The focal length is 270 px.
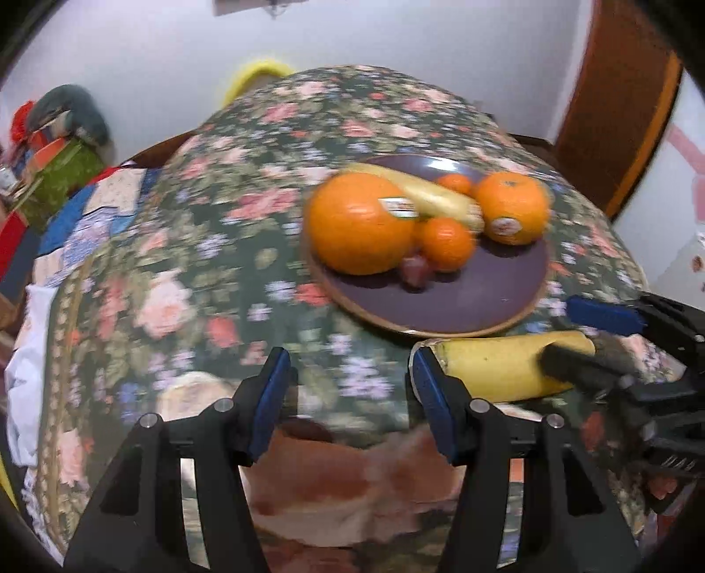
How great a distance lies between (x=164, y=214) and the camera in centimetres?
29.6

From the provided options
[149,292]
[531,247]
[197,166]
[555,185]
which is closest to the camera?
[149,292]

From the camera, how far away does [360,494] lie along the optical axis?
0.305 ft

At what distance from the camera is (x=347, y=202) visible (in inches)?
5.56

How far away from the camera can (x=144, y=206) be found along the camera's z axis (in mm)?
344

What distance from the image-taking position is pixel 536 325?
0.153 metres

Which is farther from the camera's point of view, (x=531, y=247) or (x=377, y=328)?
(x=531, y=247)

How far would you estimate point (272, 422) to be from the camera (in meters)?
0.085

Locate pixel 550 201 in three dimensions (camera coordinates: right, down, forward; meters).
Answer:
(0.235, -0.100, 0.250)

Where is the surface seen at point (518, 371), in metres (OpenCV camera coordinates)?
(0.081, 0.042, 0.110)

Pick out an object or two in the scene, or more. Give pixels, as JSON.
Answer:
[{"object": "wooden door", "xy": [616, 97]}]

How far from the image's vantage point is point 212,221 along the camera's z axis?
20.3 cm

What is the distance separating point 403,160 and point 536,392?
0.732 ft

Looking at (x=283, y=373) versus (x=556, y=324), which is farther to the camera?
(x=556, y=324)

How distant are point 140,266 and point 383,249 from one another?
0.179 m

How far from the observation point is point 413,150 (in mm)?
320

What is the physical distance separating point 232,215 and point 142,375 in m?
0.150

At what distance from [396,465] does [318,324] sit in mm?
88
